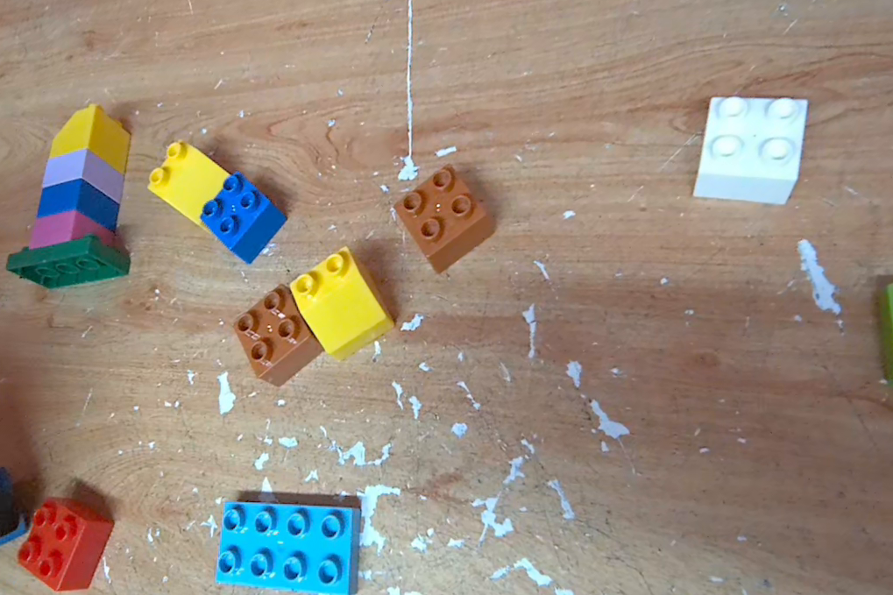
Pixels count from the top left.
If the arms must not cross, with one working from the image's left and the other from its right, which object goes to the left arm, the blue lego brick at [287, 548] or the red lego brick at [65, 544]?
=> The red lego brick.
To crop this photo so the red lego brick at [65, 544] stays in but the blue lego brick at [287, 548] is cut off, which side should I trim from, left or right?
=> Right.
